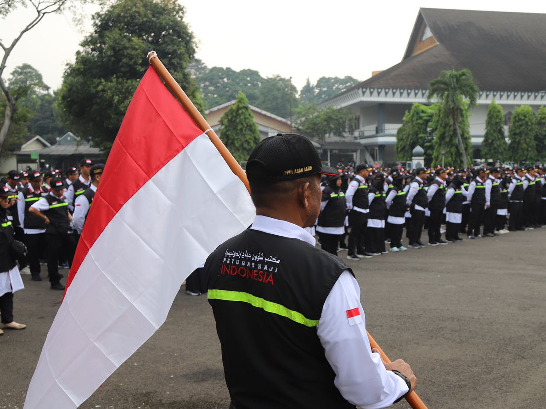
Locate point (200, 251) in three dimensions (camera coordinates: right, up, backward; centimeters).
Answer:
(-42, -27, -330)

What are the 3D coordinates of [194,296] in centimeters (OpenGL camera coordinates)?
(-126, -149, -926)

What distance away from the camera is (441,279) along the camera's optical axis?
33.5ft

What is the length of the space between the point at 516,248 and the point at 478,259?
6.67 ft

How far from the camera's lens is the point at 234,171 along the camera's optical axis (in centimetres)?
314

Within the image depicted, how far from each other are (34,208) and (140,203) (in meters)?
7.66

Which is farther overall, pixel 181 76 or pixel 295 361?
pixel 181 76

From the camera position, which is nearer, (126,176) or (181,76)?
(126,176)

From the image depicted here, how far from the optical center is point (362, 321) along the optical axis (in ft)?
6.76

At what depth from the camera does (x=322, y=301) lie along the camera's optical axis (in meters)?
2.01

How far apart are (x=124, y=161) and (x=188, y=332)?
433 centimetres

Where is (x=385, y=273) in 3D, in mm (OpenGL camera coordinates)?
(2167, -1334, -10934)

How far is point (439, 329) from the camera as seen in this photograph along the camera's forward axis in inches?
280

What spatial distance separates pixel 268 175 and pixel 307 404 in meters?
0.88

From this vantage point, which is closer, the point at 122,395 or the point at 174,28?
the point at 122,395

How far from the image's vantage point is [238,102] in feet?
125

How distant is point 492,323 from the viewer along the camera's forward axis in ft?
24.0

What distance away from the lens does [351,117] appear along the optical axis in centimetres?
5657

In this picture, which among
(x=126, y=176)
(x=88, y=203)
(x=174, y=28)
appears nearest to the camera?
(x=126, y=176)

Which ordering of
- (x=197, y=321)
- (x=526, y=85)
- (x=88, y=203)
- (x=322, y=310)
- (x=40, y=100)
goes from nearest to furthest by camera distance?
(x=322, y=310) < (x=197, y=321) < (x=88, y=203) < (x=526, y=85) < (x=40, y=100)

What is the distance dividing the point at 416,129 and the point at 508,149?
8778 mm

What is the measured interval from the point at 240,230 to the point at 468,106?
41.6 m

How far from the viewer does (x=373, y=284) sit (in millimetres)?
9928
